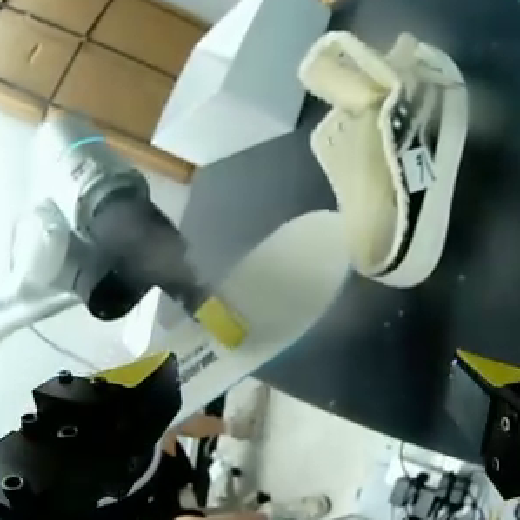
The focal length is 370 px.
Input: If I tell someone standing where the camera is to look right of the blue underside at pixel (x=282, y=273) to find the cream fabric shoe at pixel (x=393, y=157), is that correct advice?
Options: yes | no
Output: yes
Input: Suppose the arm on whichever side of the frame is closer handles the cream fabric shoe at pixel (x=393, y=157). Is that the left-side arm?
Options: no | yes
Output: no
Input: Which has less clearance from the photo's top edge, the cream fabric shoe at pixel (x=393, y=157) or the blue underside at pixel (x=282, y=273)?
Options: the blue underside | the cream fabric shoe
Output: the cream fabric shoe
